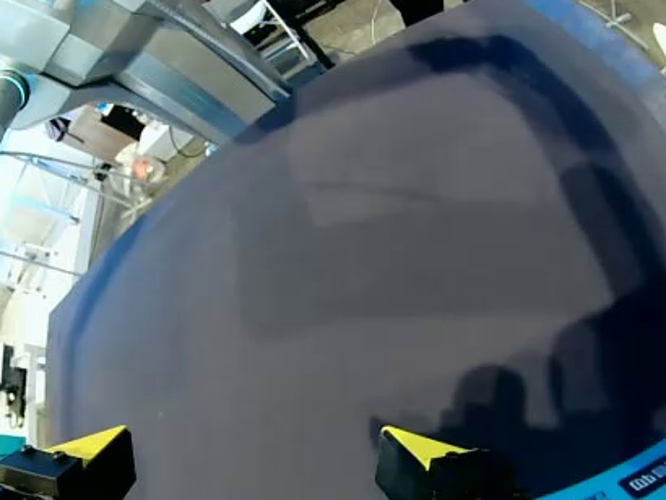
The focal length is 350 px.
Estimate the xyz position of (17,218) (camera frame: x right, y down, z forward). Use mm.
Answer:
(-3425, -533, 2621)

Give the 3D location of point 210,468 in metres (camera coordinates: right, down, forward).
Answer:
(-0.157, 0.298, 0.379)

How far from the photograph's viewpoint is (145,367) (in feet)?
1.694

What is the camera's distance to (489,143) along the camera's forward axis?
363 mm

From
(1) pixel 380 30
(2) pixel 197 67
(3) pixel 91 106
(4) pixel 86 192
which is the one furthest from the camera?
(4) pixel 86 192

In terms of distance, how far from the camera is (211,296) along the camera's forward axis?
1.606 feet

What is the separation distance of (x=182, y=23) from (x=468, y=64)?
65.4 centimetres

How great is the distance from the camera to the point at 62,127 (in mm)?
2305

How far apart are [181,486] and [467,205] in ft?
1.779

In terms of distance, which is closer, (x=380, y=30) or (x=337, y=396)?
(x=337, y=396)

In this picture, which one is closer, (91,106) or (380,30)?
(380,30)

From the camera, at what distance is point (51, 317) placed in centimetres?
89.0

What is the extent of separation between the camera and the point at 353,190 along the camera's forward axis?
0.431m

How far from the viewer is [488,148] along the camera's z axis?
14.26 inches

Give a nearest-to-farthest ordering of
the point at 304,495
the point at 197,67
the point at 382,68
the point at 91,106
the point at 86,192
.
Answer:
the point at 304,495 < the point at 382,68 < the point at 197,67 < the point at 91,106 < the point at 86,192

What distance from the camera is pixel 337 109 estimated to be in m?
0.498

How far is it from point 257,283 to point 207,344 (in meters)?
0.122

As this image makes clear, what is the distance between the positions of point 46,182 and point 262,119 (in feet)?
11.423

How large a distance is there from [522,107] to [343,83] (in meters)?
0.279

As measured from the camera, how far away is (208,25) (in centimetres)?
70.7

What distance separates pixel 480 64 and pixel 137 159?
242.2 cm

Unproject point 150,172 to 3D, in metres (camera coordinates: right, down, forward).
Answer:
(-1.272, -0.600, 2.184)

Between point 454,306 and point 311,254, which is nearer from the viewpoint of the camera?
point 454,306
